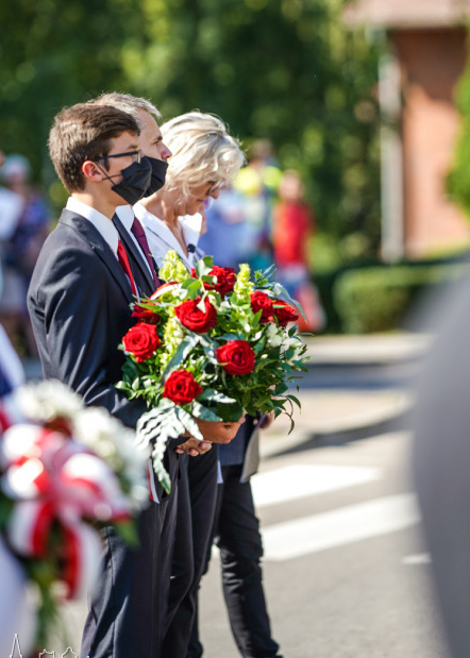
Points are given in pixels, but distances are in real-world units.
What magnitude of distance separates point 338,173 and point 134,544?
23.4 metres

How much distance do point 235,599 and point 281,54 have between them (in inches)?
716

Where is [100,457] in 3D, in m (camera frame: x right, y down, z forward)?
(-0.25, 0.24, 2.50)

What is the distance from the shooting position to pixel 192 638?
16.6ft

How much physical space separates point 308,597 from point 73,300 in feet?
10.7

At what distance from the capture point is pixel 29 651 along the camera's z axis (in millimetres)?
2406

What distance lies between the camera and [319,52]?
22.5m

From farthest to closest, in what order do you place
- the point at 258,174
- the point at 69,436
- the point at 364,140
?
the point at 364,140 → the point at 258,174 → the point at 69,436

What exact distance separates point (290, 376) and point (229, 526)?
4.32 feet

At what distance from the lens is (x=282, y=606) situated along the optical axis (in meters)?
6.40

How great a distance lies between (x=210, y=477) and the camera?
456 centimetres

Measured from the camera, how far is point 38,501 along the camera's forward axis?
2300 millimetres

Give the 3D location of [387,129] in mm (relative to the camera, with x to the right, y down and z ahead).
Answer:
(2913, -3816, 25069)

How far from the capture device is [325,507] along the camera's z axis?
27.7 feet

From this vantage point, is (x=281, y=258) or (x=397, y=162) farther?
(x=397, y=162)

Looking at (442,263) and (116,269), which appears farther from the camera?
(442,263)

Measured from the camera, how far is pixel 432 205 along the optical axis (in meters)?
35.6

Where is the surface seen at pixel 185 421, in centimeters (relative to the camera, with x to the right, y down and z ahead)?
(-14, 26, 368)

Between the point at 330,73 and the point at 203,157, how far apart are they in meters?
18.8

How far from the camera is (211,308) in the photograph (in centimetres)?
380

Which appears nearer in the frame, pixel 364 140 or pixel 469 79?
pixel 364 140

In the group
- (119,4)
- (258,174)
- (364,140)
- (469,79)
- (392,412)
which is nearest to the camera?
(392,412)

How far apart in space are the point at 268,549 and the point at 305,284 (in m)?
9.17
